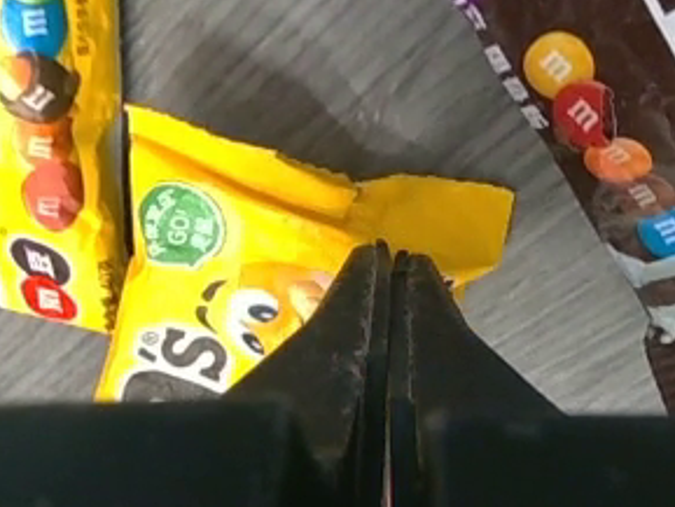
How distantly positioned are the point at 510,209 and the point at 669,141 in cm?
4.0

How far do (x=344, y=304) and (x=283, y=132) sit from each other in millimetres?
56

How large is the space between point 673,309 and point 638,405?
0.040 meters

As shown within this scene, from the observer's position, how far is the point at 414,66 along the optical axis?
0.144 meters

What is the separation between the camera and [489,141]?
0.480ft

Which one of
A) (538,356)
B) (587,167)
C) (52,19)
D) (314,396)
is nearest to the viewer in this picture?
(314,396)

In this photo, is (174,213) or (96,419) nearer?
(96,419)

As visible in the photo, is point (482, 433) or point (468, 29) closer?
point (482, 433)

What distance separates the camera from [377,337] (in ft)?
0.336

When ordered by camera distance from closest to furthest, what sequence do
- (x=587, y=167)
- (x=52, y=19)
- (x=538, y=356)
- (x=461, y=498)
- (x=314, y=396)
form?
(x=461, y=498) → (x=314, y=396) → (x=587, y=167) → (x=52, y=19) → (x=538, y=356)

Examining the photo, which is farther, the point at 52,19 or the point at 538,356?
the point at 538,356

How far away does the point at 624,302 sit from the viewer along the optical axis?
0.153 m

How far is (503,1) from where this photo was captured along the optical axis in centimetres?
11.2

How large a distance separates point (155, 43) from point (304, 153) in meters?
0.033

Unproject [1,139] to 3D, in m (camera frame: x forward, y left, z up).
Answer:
(0.156, 0.056, 0.019)

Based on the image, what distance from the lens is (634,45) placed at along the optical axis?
108mm

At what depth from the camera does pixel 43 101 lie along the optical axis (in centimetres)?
15.2

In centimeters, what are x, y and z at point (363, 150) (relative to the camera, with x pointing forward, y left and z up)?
(15.7, -0.5, 1.8)

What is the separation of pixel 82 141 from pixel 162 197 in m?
0.020

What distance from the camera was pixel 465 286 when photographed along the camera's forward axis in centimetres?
16.2

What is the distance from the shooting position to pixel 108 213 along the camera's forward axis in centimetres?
17.3

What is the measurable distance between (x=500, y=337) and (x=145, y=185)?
0.068 metres

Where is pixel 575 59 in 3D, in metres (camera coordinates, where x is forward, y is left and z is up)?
(0.111, -0.030, 0.024)
